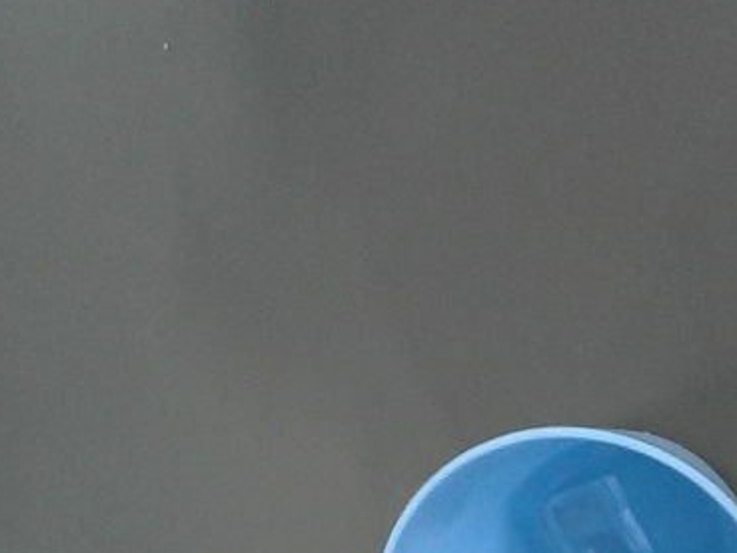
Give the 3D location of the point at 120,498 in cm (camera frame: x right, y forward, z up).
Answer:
(-8.0, 29.8, -7.2)

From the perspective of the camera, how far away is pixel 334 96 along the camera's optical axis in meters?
0.275

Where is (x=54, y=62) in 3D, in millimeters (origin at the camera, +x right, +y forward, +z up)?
(-102, 316, 69)

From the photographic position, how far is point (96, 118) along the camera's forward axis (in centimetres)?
30.8

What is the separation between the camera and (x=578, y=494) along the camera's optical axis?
0.230 metres

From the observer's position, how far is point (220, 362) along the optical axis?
11.25 inches

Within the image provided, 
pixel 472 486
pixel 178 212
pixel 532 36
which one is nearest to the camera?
pixel 472 486

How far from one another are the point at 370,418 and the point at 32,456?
0.124 m

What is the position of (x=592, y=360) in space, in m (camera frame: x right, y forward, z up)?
(0.059, 0.240, -0.022)

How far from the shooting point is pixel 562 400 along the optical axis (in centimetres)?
24.2

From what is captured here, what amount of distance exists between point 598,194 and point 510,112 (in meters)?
0.033

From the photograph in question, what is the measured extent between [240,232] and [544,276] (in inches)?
3.73

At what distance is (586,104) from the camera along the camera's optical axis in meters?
0.245

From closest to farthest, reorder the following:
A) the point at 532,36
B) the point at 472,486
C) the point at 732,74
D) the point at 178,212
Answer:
the point at 472,486, the point at 732,74, the point at 532,36, the point at 178,212

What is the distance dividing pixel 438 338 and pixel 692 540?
0.086 meters

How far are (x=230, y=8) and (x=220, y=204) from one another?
0.059 metres

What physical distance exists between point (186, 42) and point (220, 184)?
0.150 ft

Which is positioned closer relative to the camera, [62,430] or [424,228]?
[424,228]

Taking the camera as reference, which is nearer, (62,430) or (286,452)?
(286,452)

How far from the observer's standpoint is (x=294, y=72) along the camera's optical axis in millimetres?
280

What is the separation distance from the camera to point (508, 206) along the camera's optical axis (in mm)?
252

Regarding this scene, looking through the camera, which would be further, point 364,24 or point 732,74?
point 364,24

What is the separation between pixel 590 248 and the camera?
0.795 feet
